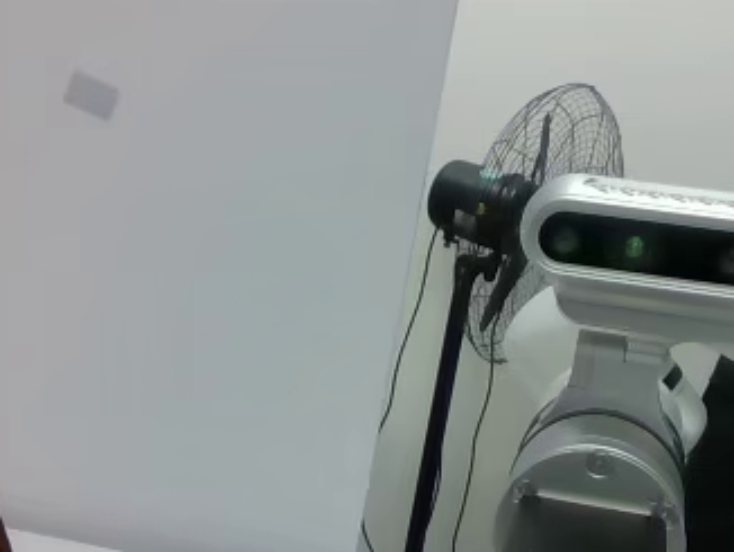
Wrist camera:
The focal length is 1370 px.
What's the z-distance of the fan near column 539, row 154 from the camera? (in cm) Maybe 249.3 centimetres.
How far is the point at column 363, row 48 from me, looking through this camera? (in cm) It's 79.5 centimetres away.
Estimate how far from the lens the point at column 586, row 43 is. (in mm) About 2469 millimetres.
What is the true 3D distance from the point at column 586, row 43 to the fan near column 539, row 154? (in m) They're about 0.206 metres apart.
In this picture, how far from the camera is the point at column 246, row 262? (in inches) Somewhere near 31.8 inches.
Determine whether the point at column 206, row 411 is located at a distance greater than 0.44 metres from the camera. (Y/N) Y.
